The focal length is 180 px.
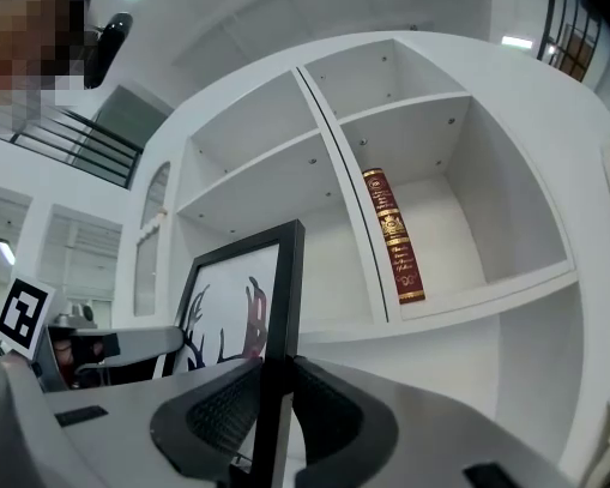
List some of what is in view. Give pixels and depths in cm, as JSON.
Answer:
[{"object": "red book", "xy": [392, 238], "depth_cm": 26.1}]

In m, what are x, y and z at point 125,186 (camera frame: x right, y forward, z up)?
(-2.156, 1.567, 0.792)

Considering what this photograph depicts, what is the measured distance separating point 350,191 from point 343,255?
0.25 meters

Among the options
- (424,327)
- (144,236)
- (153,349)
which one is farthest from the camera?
(144,236)

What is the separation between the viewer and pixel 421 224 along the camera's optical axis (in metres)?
0.41

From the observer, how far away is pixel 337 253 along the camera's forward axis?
47.5 centimetres

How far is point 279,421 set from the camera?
8.0 cm

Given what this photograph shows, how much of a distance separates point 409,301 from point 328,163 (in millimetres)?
294

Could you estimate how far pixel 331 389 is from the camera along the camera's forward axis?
0.07 meters

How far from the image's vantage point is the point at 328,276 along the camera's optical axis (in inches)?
18.22

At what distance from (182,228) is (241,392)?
456 millimetres

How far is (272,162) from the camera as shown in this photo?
0.34 meters

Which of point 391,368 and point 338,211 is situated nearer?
point 391,368

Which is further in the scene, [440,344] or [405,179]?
[405,179]

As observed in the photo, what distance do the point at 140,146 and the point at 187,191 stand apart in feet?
8.72

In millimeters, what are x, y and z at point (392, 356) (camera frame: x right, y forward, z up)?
(217, 368, -260)

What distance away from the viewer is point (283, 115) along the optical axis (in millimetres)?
531

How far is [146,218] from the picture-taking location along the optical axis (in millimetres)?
473
